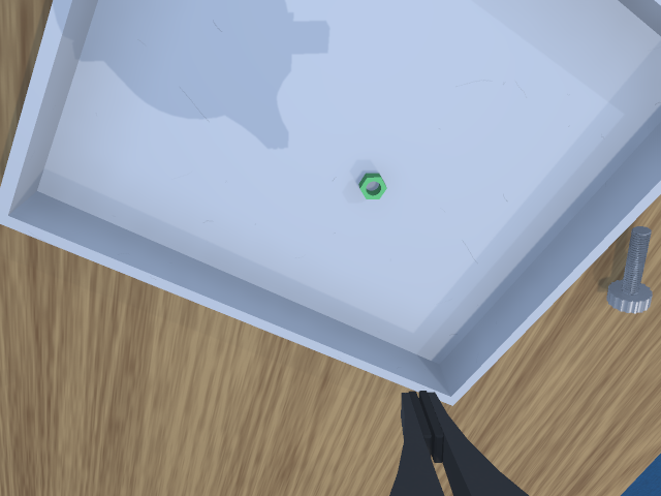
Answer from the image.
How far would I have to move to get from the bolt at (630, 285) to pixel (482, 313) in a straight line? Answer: 0.090 meters
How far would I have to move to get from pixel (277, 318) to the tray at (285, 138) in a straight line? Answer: 0.102 meters
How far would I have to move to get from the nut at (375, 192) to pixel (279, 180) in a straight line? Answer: 0.053 meters
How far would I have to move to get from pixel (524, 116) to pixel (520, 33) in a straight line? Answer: 0.041 meters
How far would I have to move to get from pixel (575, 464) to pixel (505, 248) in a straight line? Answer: 0.244 meters
